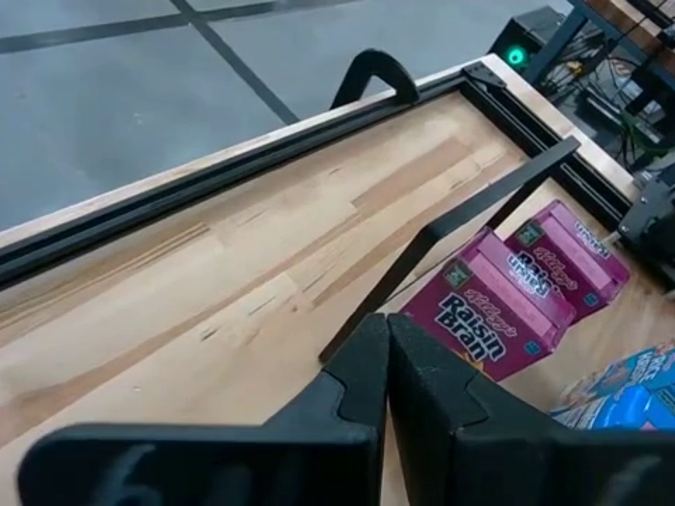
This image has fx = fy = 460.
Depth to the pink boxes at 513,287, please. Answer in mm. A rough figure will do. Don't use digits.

two hundred fifty-three millimetres

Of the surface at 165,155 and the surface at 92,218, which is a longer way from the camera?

the surface at 165,155

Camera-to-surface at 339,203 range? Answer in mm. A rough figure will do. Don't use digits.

four hundred eighty-three millimetres

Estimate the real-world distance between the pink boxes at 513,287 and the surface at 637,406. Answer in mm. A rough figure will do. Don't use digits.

ninety-two millimetres

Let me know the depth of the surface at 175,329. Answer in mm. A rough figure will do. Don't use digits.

three hundred fifty millimetres

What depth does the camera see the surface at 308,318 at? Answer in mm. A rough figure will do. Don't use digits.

three hundred ninety-five millimetres

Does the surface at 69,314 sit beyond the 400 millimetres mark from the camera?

no

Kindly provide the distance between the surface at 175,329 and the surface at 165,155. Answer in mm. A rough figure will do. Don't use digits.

one thousand three hundred eighty-two millimetres

